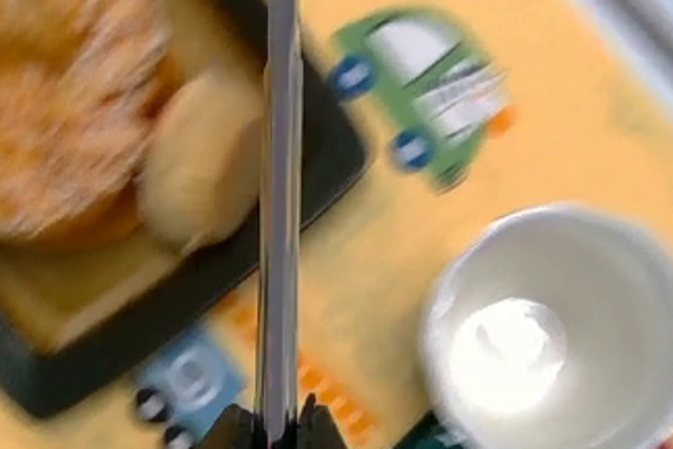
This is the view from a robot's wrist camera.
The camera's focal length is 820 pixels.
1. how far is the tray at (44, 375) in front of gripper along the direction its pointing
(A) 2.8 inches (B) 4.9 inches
B
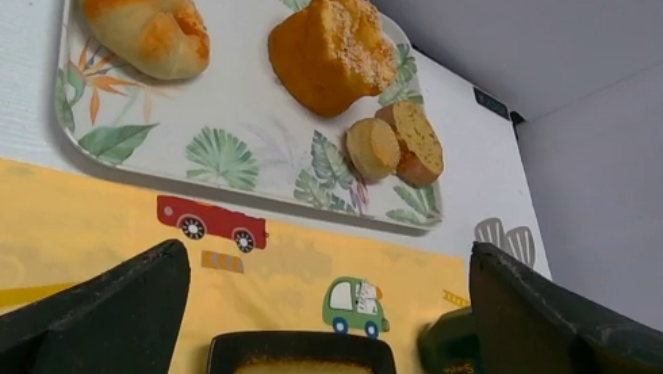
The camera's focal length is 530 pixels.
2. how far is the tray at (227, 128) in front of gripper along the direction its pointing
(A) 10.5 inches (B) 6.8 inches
A
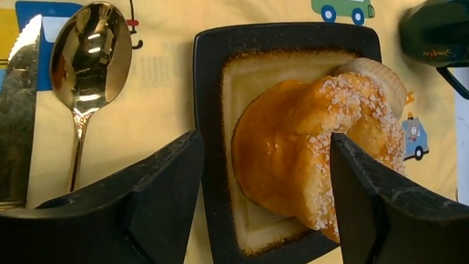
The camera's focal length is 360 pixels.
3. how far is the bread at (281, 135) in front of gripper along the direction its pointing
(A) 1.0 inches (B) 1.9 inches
B
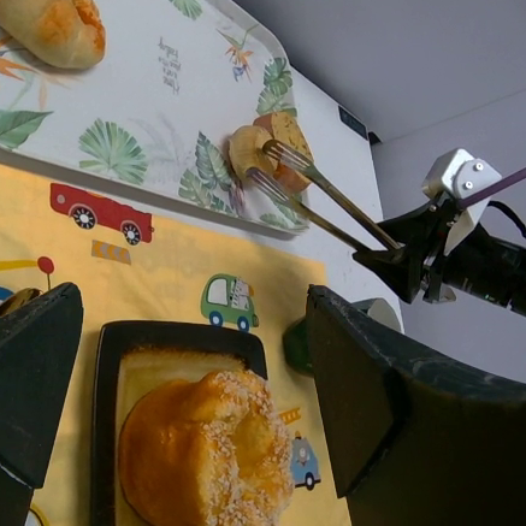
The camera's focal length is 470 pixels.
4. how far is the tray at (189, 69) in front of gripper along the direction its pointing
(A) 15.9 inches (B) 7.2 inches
A
